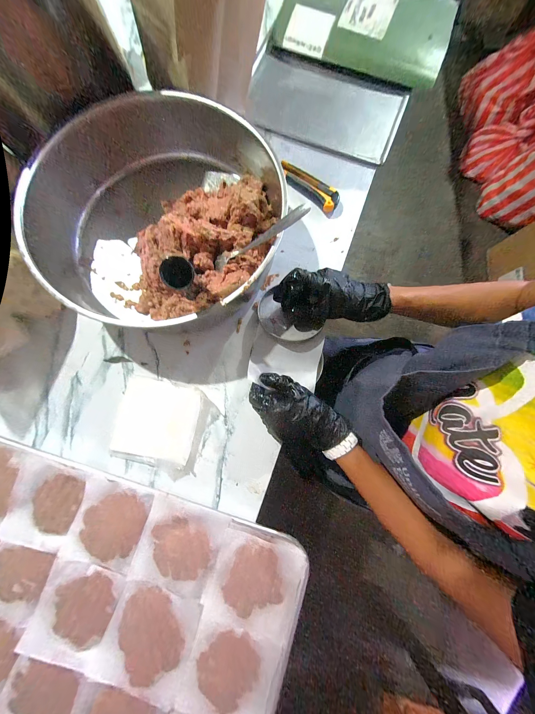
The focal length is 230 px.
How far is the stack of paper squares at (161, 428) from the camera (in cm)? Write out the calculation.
Opposite edges: (166, 381), (147, 463)
Physical span ~ 13.3 cm
Apparent span = sqrt((166 - 147)**2 + (463 - 381)**2) = 84 px
Distance = focal length * physical span / apparent span = 230 * 13.3 / 84 = 36.4 cm
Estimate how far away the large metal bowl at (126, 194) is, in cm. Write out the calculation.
Opposite edges: (12, 210), (287, 210)
Physical span ~ 44.8 cm
Apparent span = 287 - 12 = 275 px
Distance = focal length * physical span / apparent span = 230 * 44.8 / 275 = 37.5 cm
